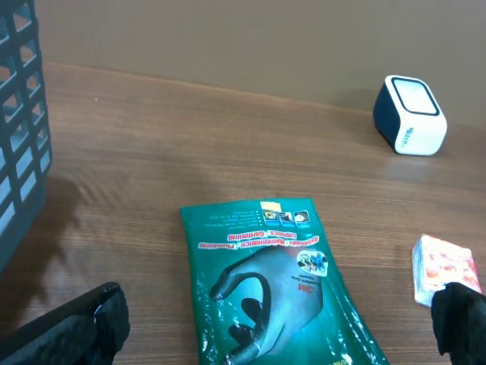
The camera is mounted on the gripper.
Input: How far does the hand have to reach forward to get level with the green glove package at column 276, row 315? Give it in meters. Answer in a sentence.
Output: Counting only the direction the gripper points, the green glove package at column 276, row 315 is ahead of the jaw tips by 0.106 m.
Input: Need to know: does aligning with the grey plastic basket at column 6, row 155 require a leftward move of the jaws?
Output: yes
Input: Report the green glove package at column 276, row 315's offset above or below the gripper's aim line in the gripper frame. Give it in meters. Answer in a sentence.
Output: The up/down offset of the green glove package at column 276, row 315 from the tool axis, in the gripper frame, is 0.124 m down.
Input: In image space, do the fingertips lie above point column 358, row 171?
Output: No.
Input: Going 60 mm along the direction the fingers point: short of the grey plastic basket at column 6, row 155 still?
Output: yes
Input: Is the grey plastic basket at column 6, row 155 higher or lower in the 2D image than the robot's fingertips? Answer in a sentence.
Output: The grey plastic basket at column 6, row 155 is higher in the 2D image.
